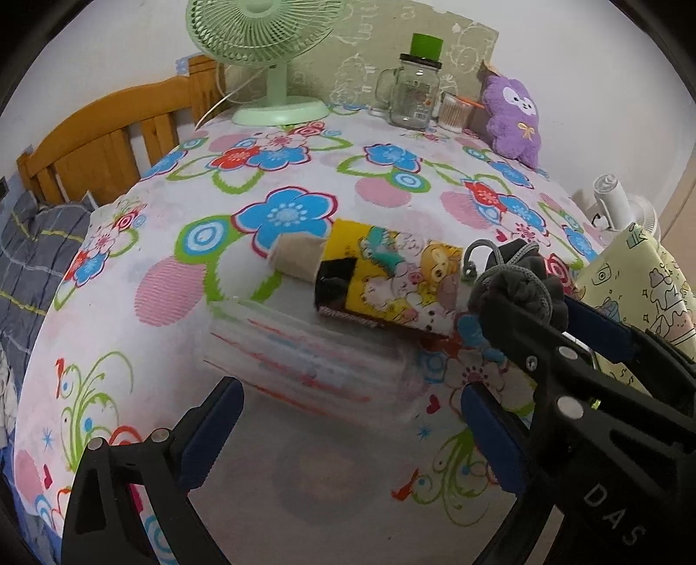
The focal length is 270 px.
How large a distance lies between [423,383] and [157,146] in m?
0.736

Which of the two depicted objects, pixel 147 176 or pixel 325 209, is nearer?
pixel 325 209

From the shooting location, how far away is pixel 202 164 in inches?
9.85

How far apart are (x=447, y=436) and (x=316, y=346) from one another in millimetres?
84

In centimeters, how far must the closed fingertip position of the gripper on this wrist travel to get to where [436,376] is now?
4.7

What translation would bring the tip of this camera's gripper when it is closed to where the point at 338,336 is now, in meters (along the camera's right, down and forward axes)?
(-0.006, -0.017, 0.015)

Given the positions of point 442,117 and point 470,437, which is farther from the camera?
point 442,117

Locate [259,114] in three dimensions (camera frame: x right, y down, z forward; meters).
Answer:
(-0.148, -0.305, 0.334)

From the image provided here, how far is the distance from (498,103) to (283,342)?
57.6 cm

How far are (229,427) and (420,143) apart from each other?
1.378 ft

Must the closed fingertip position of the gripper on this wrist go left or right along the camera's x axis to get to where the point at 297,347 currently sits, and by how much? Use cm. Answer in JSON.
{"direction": "left", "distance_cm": 2.8}

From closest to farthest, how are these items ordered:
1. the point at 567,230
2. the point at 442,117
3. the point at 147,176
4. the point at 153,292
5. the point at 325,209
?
the point at 153,292 → the point at 325,209 → the point at 147,176 → the point at 567,230 → the point at 442,117

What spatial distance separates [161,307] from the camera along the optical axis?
140mm

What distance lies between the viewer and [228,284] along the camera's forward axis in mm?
156

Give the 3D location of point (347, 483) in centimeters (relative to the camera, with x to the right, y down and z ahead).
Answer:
(-0.1, 8.1, 10.1)

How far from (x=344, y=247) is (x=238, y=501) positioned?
0.134 metres

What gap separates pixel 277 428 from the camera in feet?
0.370

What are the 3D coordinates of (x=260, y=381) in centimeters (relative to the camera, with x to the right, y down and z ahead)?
(-4.5, 3.9, 12.5)

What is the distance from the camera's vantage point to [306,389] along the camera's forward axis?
12.6 cm

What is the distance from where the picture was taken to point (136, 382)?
0.110m

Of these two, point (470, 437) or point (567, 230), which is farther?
point (567, 230)

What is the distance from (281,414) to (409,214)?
187 millimetres

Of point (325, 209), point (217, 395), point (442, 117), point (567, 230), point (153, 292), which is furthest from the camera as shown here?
point (442, 117)

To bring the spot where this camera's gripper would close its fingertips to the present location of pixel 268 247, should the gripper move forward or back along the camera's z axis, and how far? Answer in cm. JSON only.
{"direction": "forward", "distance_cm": 4.7}

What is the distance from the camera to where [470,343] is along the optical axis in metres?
0.151

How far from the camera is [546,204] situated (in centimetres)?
30.6

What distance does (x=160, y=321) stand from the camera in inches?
5.28
